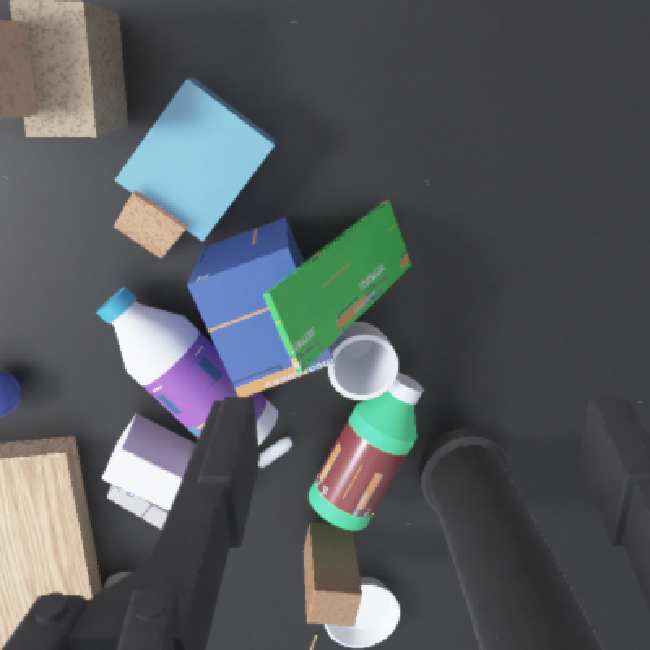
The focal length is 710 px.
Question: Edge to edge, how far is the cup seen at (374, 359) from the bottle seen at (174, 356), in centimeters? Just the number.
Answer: 6.2

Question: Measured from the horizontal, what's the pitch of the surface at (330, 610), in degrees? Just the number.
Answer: 0

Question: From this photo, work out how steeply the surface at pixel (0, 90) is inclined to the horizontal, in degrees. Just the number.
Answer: 59

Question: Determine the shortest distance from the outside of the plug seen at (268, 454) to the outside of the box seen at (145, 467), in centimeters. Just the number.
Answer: 4.4

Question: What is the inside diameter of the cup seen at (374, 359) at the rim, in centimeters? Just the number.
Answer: 5.0

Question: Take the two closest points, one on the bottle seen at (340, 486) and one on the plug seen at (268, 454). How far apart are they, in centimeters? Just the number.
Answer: 3.4

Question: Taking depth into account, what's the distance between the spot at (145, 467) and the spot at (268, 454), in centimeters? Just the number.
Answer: 11.5

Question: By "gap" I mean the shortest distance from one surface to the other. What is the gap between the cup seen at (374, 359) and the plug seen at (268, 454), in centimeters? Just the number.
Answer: 8.7

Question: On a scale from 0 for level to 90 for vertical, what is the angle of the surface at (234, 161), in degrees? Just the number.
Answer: 0

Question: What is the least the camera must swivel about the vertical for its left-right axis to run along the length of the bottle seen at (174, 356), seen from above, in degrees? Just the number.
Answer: 50

